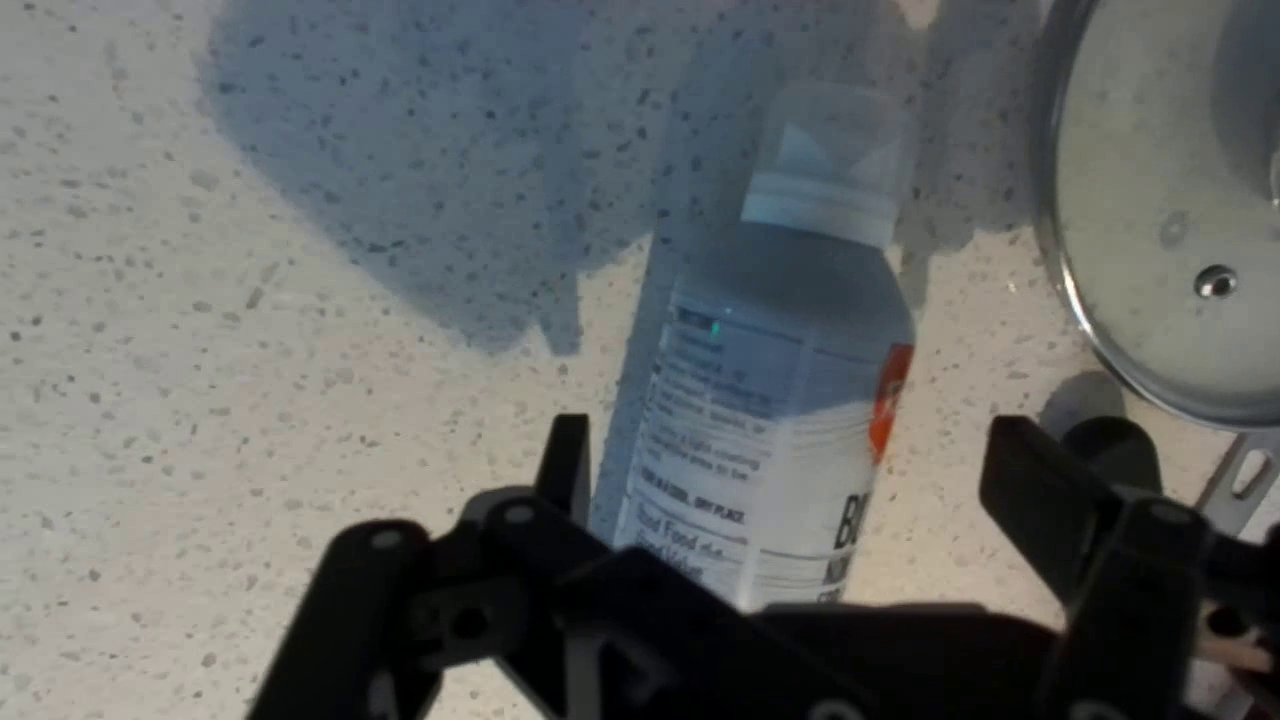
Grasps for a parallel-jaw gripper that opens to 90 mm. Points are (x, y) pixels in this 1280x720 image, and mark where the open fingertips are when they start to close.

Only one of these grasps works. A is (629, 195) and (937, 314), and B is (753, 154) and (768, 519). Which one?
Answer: A

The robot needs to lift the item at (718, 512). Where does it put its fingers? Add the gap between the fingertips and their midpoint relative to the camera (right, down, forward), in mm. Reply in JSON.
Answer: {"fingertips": [[583, 292], [919, 394]], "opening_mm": 89, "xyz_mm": [27, -4, 174]}

